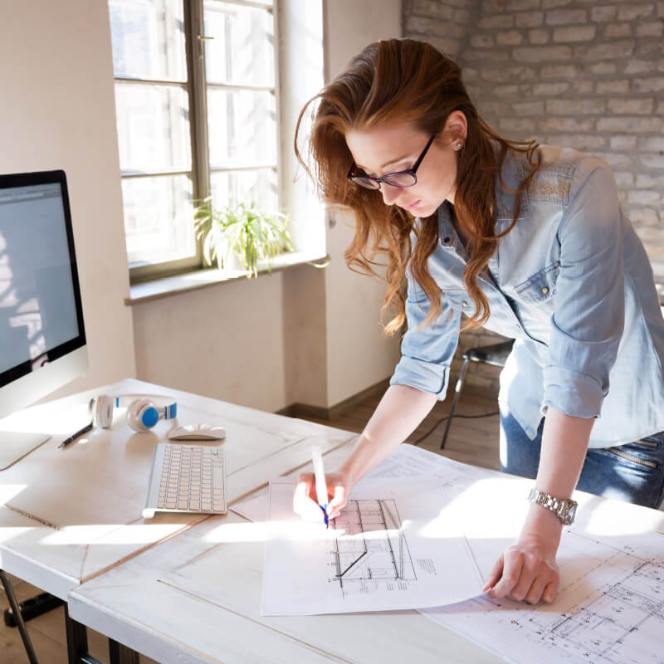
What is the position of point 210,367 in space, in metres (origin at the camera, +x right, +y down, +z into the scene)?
(-0.54, 0.16, 3.37)

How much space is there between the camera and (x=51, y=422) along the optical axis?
165 centimetres

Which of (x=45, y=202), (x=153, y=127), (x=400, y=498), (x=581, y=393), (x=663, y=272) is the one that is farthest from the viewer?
(x=663, y=272)

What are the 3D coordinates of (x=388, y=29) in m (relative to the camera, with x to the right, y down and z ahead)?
(0.29, -1.53, 3.87)

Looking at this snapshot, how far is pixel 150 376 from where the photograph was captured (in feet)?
10.1

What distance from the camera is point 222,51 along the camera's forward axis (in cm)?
338

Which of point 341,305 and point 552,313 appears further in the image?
point 341,305

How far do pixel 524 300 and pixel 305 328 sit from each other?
2.55 meters

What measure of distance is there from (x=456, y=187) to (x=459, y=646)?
0.69 metres

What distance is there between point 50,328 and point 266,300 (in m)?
2.12

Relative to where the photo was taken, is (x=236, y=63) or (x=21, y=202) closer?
(x=21, y=202)

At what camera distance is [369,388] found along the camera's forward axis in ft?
13.8

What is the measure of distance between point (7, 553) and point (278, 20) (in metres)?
3.00

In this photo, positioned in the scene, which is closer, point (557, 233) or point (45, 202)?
point (557, 233)

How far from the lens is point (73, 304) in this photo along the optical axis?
1635 millimetres

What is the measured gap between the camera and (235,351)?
3.50 m

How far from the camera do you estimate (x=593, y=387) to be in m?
1.09

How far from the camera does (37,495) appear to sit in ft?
4.30

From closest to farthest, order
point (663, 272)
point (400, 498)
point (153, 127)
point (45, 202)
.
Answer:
point (400, 498)
point (45, 202)
point (153, 127)
point (663, 272)

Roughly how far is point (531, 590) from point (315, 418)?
295 centimetres

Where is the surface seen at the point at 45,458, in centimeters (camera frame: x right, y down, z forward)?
(-55, 24, 146)

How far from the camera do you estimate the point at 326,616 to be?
0.95 m

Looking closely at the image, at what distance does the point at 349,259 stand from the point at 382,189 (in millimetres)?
210
